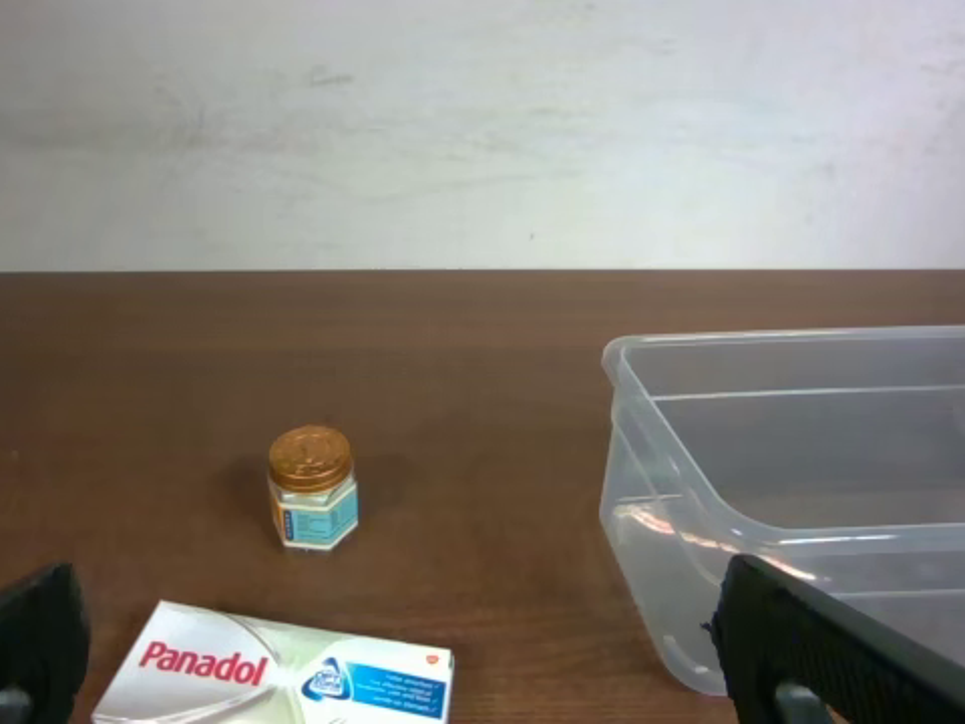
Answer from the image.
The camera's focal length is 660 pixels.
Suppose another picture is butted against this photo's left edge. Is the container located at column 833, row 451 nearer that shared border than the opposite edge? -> no
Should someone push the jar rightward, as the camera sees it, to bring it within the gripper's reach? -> yes
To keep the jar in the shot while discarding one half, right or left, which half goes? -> right
